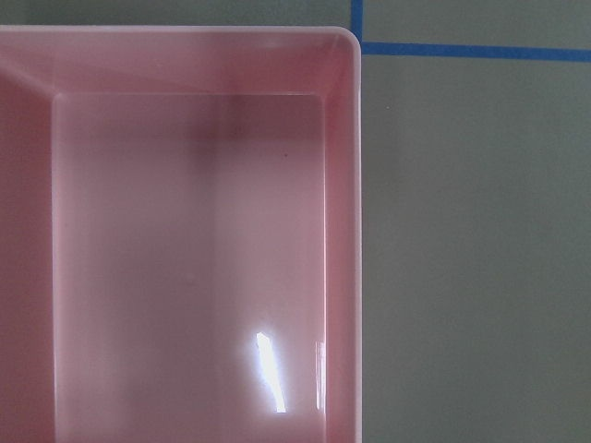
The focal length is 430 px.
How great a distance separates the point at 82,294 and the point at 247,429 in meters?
0.175

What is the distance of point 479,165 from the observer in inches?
14.18

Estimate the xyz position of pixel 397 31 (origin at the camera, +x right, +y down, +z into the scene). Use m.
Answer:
(0.084, -0.158, 0.358)

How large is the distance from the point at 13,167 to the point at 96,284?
10.8 cm

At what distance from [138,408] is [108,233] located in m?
0.145

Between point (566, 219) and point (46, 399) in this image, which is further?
point (566, 219)

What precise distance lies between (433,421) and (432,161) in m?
0.220

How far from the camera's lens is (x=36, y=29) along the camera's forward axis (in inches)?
9.89

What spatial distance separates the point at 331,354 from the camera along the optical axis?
33.8 cm

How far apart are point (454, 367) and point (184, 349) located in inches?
8.94

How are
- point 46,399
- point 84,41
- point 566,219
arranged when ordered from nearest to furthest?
point 84,41 < point 46,399 < point 566,219

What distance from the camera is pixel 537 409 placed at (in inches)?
14.30

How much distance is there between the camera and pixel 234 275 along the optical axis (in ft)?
1.157

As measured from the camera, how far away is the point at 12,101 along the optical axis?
0.990 ft

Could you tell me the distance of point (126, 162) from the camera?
0.349 m

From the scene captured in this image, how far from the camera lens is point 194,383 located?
13.84 inches

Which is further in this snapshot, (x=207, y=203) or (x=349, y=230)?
(x=207, y=203)

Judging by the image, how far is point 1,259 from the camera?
0.289m

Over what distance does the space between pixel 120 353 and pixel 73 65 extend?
0.225m

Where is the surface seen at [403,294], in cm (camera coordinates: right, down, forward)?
(8.9, 6.3, 35.9)

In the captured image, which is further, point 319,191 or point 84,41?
point 319,191

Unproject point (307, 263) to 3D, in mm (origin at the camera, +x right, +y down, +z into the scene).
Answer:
(9, 36, 355)

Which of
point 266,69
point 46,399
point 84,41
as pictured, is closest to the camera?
point 84,41
